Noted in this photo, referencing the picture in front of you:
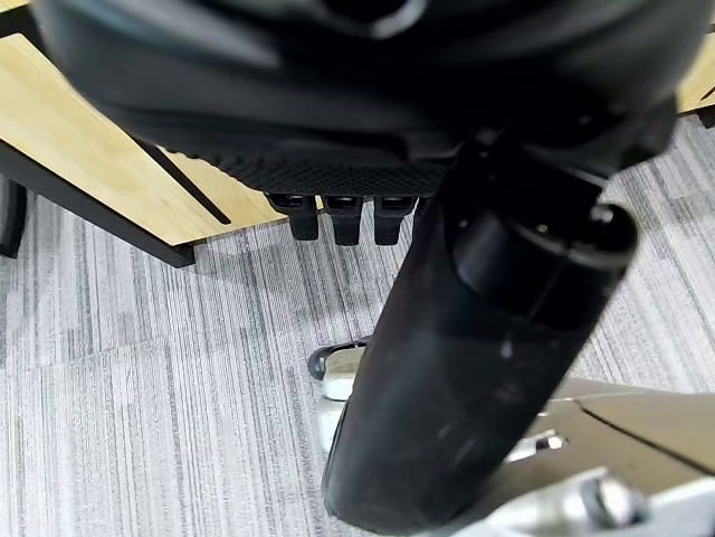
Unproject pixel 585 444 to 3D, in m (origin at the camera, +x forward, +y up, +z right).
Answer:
(0.082, -0.039, 0.050)

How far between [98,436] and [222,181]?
53.4cm

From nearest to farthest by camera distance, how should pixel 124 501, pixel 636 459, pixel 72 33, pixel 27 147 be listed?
pixel 72 33 < pixel 636 459 < pixel 27 147 < pixel 124 501

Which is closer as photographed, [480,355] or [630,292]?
[480,355]

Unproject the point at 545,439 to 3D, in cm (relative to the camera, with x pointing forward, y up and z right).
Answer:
(8.8, -4.0, 4.4)

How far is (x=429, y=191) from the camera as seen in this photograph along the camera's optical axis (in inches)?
3.33

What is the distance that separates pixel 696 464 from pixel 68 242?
0.988 meters

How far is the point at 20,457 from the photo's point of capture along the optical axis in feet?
2.030

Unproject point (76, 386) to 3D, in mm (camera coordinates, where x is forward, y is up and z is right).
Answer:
(646, -197, -575)

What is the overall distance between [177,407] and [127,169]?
43.0 cm

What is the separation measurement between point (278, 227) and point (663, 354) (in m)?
0.771

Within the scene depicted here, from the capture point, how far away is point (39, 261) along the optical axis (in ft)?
2.353

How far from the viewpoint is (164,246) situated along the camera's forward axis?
0.597 m

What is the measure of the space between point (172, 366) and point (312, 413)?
11.23 inches

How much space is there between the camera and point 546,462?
0.077 meters

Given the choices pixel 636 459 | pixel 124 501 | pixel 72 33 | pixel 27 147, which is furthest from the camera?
pixel 124 501

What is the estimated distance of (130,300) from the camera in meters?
0.683

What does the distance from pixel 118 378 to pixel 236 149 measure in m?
0.774

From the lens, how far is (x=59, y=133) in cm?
34.1

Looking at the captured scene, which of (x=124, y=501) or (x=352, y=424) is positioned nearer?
(x=352, y=424)

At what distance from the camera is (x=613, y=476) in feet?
0.220

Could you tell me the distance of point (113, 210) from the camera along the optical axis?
48.7 centimetres

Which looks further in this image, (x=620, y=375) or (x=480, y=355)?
(x=620, y=375)
